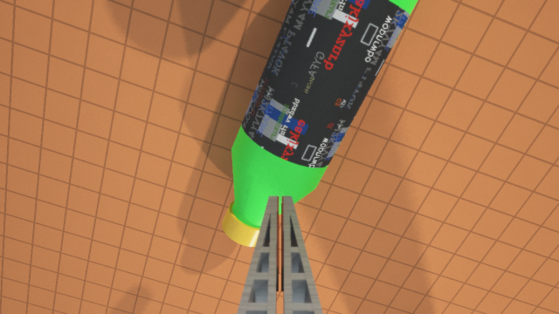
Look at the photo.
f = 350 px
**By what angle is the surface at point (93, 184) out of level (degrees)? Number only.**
0

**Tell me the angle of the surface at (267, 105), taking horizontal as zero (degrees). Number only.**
44

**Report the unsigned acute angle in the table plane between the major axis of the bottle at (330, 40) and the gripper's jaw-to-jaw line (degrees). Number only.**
67

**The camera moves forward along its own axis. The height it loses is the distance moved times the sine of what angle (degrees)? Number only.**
66

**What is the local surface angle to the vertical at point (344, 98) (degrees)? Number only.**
61

